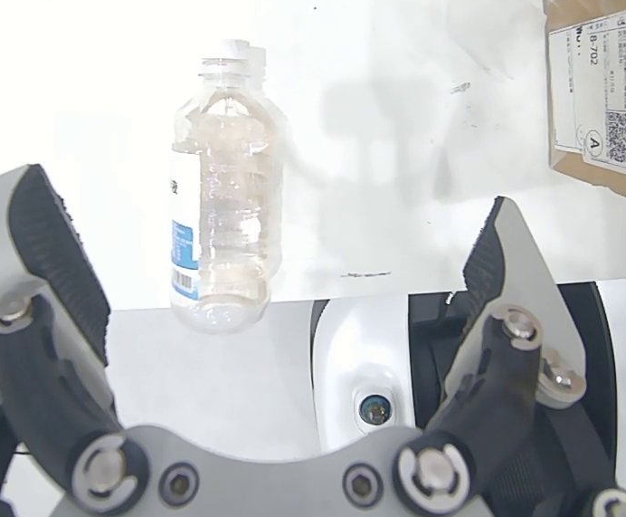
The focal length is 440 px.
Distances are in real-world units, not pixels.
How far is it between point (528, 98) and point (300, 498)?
30.1cm

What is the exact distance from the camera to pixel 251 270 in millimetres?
285

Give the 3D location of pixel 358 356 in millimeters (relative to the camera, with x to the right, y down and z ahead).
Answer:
(66, 141, 675)

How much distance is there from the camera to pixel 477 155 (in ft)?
0.980

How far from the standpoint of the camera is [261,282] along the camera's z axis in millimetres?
292

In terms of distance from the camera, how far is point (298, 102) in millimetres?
282

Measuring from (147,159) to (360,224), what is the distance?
0.160m

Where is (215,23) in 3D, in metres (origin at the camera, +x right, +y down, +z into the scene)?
(-0.064, -0.154, 0.262)

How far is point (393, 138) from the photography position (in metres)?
0.293

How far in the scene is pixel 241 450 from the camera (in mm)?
1179

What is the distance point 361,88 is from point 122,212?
0.636ft

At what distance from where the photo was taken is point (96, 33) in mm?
262

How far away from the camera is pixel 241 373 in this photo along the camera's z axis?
3.640ft

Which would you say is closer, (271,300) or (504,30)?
(504,30)

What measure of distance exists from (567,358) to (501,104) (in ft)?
0.777

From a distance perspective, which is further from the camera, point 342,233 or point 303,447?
point 303,447

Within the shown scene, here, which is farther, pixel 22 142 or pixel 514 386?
pixel 22 142
